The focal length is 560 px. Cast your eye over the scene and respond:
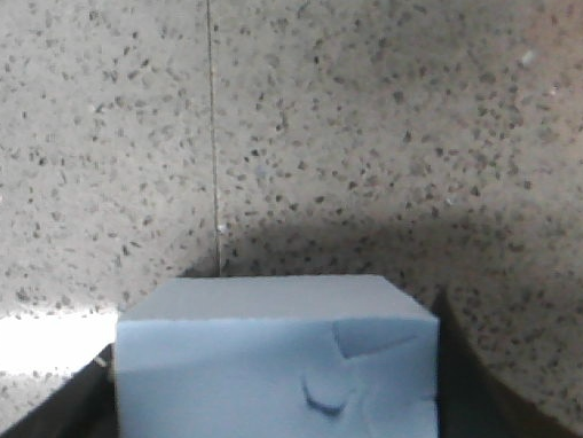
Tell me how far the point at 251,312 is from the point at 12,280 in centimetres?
8.9

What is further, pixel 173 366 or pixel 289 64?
pixel 289 64

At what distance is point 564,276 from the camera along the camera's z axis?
0.162 m

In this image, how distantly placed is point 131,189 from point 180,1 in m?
0.054

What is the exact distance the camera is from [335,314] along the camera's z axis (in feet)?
0.331

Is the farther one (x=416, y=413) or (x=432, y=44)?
(x=432, y=44)

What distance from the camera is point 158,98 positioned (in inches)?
6.23

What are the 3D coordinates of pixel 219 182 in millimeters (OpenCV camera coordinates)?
(-20, -10, 159)

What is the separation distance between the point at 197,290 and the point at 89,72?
71mm

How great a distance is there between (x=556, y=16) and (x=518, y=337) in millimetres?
89

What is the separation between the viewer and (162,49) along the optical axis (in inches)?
6.22

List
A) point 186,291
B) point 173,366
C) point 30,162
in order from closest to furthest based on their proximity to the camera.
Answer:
point 173,366 → point 186,291 → point 30,162

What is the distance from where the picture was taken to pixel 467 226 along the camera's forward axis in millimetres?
161

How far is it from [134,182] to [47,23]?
0.051m

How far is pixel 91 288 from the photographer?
15.8 cm

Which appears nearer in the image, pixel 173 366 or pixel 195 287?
pixel 173 366

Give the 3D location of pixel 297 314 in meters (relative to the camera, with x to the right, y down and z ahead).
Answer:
(0.001, 0.017, 0.102)

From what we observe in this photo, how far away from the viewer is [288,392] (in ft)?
0.325

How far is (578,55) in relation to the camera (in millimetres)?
161

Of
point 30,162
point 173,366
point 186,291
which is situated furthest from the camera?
point 30,162

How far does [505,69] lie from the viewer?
0.161 m

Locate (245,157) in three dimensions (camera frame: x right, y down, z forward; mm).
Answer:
(-13, -17, 159)

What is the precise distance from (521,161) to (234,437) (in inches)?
4.38
